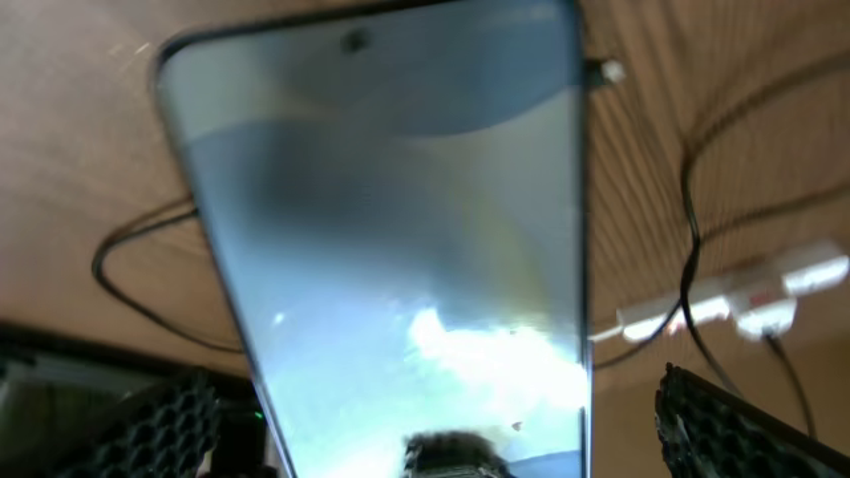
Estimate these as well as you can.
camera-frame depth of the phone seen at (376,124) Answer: ~74 mm
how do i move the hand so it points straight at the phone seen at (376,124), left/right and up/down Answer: left 8 mm; up 57 mm
